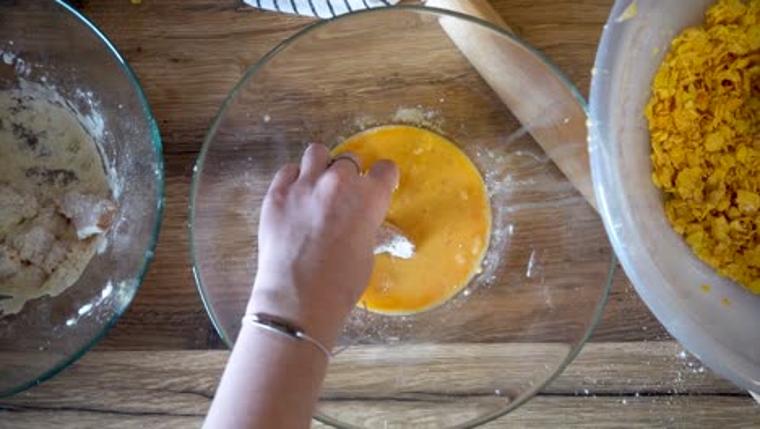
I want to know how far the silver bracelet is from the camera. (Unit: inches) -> 29.0
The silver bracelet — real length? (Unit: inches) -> 2.4
